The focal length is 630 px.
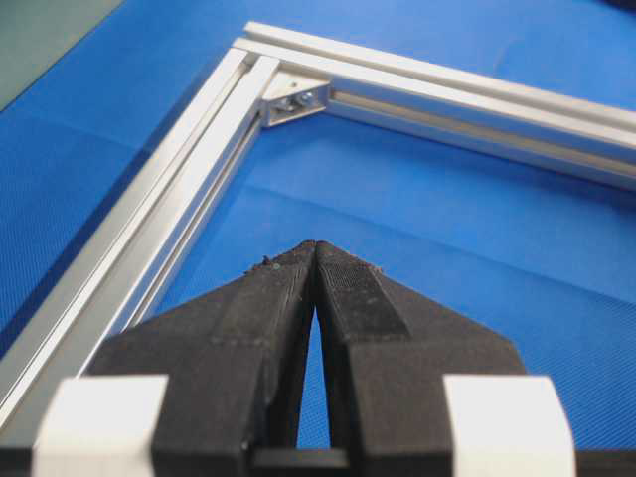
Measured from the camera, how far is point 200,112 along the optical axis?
307 mm

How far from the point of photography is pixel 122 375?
0.073 meters

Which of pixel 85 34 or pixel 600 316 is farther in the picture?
pixel 85 34

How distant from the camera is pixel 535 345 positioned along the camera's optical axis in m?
0.262

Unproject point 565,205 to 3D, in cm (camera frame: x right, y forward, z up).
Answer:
(13.0, 31.6, 1.5)

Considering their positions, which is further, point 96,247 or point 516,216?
point 516,216

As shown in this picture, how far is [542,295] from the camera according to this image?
27.9cm

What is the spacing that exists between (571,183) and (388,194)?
0.323ft

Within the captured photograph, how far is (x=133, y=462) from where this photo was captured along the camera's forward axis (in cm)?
6.3

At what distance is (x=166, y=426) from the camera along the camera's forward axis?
6.5 cm

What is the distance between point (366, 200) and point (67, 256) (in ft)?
0.460

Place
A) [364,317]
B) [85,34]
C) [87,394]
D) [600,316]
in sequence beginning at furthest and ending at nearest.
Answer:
[85,34]
[600,316]
[364,317]
[87,394]

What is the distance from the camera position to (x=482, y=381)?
70 millimetres

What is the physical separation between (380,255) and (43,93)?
20.6 centimetres

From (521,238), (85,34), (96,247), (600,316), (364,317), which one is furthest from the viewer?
(85,34)

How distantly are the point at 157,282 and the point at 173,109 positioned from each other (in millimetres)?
124

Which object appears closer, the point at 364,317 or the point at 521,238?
the point at 364,317

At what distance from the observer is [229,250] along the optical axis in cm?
28.3

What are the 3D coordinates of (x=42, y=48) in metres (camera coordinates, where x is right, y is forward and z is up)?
(-0.155, 0.369, 0.109)

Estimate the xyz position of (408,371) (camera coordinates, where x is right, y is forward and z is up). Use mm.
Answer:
(12, 72, -16)

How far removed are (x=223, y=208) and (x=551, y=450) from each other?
0.248 metres

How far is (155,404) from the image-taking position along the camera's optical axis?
2.67 inches

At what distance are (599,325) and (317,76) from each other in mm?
185
